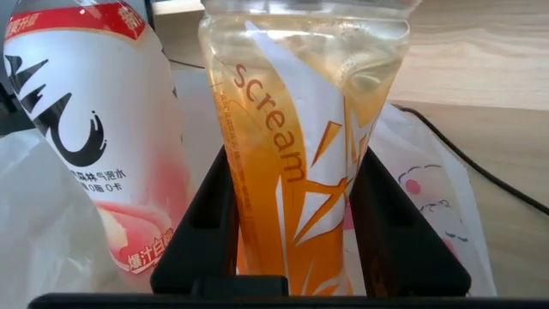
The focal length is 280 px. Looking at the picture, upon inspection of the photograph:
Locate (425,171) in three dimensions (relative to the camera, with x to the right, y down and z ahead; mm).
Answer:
(108, 12, 196)

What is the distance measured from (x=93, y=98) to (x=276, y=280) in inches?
4.14

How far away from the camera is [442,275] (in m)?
0.066

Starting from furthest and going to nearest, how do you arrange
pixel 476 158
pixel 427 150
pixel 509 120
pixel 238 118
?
pixel 509 120 > pixel 476 158 > pixel 427 150 > pixel 238 118

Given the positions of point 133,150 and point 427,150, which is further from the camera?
point 427,150

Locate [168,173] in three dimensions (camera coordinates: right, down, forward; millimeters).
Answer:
(-56, 10, 152)

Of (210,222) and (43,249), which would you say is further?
(43,249)

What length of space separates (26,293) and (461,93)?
1.655ft

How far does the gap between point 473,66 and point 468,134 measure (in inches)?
4.40

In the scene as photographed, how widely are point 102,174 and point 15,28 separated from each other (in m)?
0.066

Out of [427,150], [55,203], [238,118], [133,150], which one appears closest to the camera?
[238,118]

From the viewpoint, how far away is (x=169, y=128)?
14.6 cm

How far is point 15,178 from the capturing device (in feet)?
0.482

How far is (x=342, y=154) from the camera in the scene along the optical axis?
0.077 metres

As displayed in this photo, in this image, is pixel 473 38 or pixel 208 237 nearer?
pixel 208 237

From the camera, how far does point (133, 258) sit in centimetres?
16.1

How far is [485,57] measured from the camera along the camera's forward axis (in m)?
0.371

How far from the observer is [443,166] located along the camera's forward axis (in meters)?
0.188

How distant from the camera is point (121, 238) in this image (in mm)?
157

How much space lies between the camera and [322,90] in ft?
0.221

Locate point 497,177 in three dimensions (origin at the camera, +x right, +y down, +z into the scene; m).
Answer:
(0.217, 0.022, 0.268)

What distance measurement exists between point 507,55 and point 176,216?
17.39 inches

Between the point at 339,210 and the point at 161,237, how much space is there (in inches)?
4.51
